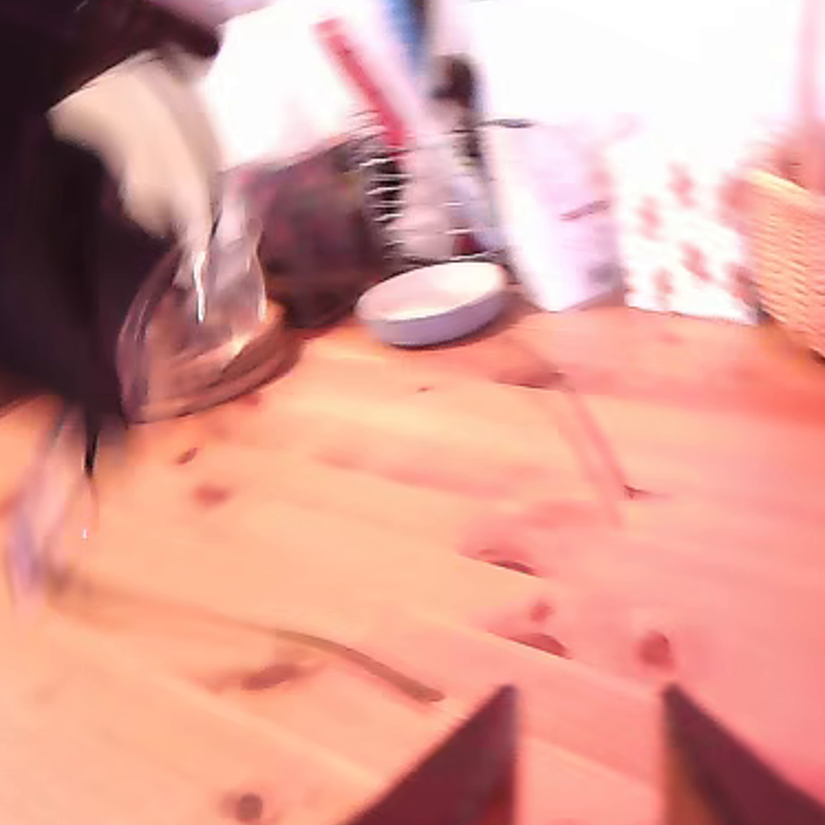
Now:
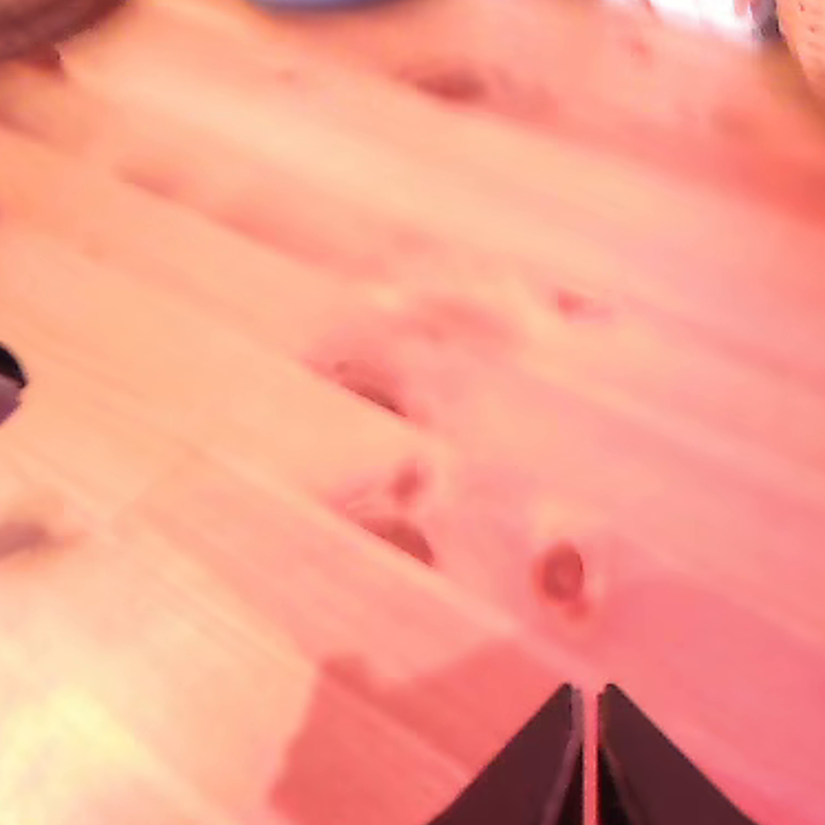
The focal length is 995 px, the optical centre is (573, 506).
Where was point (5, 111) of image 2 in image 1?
[228, 433]
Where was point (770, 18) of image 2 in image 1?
[757, 304]
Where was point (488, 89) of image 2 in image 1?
[564, 377]
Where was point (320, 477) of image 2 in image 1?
[481, 615]
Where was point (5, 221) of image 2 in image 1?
[240, 496]
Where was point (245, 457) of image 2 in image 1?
[427, 610]
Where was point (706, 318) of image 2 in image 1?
[739, 491]
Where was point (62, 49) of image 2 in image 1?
[263, 391]
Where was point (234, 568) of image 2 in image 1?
[430, 672]
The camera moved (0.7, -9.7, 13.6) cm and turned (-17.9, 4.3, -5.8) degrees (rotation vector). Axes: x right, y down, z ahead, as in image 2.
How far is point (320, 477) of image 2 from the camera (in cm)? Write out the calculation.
Match in image 1: (481, 615)
Lens distortion: small
With the camera's turn undone = (481, 615) rotated by (17.9, -4.3, 5.8) degrees = (408, 287)
Shift in y = 287 - 477 = -190 px
Pixels from centre = 287 - 506 = -219 px
Depth = (focal length · move down - pixels from centre · move ahead) / shift = (995 · (-9.7) - (-219) · 13.6) / (-190) = (-9651.5 - (-2978.4)) / (-190) = -6673.1 / (-190) = 35.1 cm
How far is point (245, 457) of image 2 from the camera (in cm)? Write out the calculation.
Match in image 1: (427, 610)
Lens distortion: small
With the camera's turn undone = (427, 610) rotated by (17.9, -4.3, 5.8) degrees = (352, 275)
Shift in y = 275 - 457 = -182 px
Pixels from centre = 275 - 506 = -231 px
Depth = (focal length · move down - pixels from centre · move ahead) / shift = (995 · (-9.7) - (-231) · 13.6) / (-182) = (-9651.5 - (-3141.6)) / (-182) = -6509.9 / (-182) = 35.8 cm
